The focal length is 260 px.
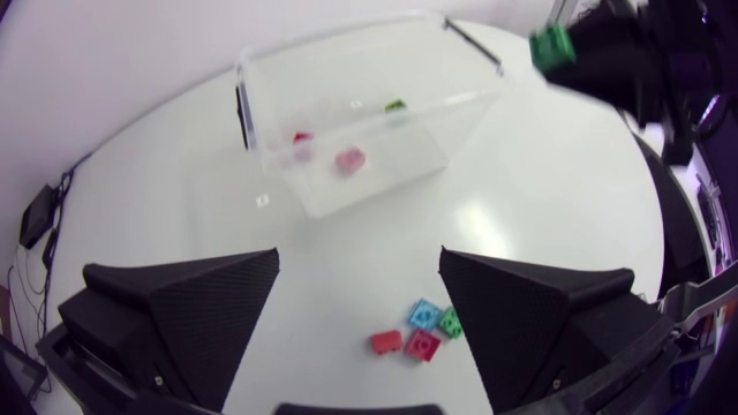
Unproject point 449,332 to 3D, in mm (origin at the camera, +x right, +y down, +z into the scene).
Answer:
(107, 170, 260)

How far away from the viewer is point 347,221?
34.9cm

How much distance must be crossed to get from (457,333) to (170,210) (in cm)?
45.9

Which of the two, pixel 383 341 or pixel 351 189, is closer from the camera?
pixel 383 341

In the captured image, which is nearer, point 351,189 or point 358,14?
point 351,189

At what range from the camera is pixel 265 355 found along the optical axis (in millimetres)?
260

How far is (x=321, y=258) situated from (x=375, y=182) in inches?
4.71

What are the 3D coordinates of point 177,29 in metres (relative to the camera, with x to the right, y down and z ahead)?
(-0.380, -0.333, 0.374)

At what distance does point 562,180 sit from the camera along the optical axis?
38.1 centimetres

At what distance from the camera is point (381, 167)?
291 mm

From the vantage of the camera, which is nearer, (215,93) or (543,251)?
(543,251)

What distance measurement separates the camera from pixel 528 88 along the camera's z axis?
0.507 meters

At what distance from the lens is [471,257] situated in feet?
0.271

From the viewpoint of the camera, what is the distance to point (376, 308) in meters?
0.293

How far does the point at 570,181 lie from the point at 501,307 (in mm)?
488

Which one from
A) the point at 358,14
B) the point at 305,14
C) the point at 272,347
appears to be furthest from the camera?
the point at 358,14

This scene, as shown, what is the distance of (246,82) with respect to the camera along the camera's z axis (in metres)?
0.247

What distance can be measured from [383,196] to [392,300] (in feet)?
0.471

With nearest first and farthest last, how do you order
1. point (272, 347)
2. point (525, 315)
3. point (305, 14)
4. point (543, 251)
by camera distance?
point (525, 315), point (272, 347), point (543, 251), point (305, 14)

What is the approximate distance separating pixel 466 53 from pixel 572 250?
353mm

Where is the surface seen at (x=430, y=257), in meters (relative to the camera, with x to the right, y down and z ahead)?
(0.095, 0.091, 0.324)

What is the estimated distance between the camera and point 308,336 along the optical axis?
27.5 centimetres

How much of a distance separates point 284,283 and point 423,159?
0.779 feet
